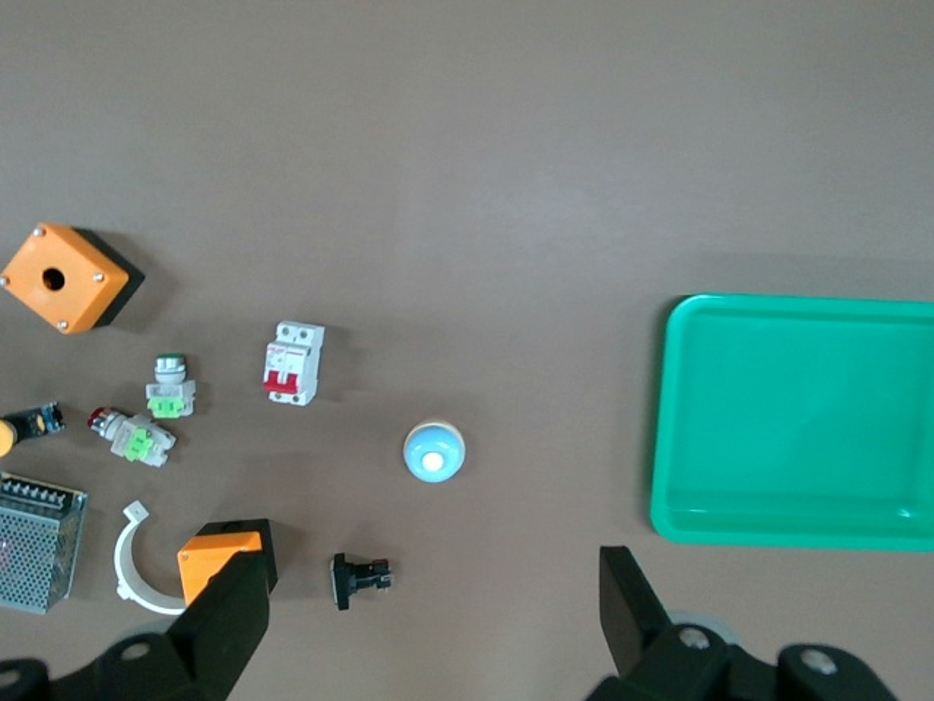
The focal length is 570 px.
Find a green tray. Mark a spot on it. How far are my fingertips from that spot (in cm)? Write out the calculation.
Where the fingertips would meet: at (433, 558), depth: about 16.4 cm
Green tray: at (796, 441), depth: about 60.9 cm
Forward = object depth - fingertip depth = 60.9 - 16.4 = 44.5 cm
Right of the fingertips: about 36.5 cm
Down from the fingertips: about 3.7 cm
Total distance = sqrt(forward^2 + right^2 + down^2) = sqrt(44.5^2 + 36.5^2 + 3.7^2) = 57.7 cm
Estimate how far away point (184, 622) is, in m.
0.115
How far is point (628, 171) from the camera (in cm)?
56.6
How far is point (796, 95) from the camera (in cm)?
55.4
